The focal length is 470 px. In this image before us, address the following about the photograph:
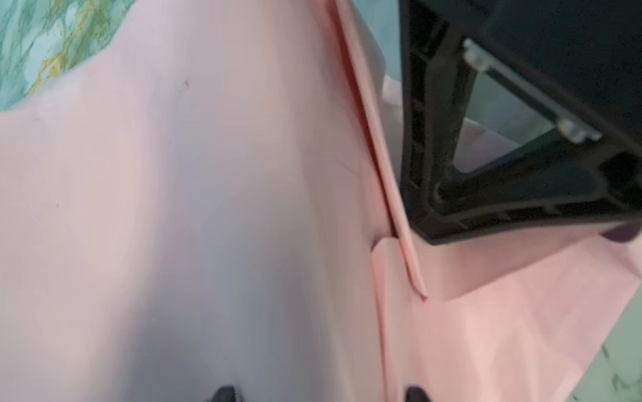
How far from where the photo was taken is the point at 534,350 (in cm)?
14.4

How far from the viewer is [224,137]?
0.10 meters

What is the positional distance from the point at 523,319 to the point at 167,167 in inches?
4.37

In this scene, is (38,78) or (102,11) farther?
(38,78)

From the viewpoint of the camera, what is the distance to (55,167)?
13.7cm

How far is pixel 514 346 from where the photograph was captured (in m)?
0.15

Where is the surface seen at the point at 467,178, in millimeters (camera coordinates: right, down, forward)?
(37, -6, 118)

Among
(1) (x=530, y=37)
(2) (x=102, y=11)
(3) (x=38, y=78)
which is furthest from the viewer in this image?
(3) (x=38, y=78)

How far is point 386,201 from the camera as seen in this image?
124 mm

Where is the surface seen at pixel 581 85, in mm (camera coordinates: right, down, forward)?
(33, -14, 60)

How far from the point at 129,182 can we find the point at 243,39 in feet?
0.17

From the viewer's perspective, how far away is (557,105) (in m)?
0.07

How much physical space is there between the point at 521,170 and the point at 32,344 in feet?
0.44

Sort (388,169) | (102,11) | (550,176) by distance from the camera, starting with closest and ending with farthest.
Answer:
(550,176) → (388,169) → (102,11)

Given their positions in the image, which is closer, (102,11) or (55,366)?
(55,366)

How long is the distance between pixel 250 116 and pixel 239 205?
19 millimetres

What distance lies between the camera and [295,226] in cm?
9.6

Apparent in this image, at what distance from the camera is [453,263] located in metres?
0.14

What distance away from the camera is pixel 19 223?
0.452ft

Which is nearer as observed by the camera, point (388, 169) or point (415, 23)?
point (415, 23)

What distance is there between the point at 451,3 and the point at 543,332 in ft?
0.36

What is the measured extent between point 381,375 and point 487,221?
45 millimetres

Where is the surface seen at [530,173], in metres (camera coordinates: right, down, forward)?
(0.043, -0.006, 0.098)
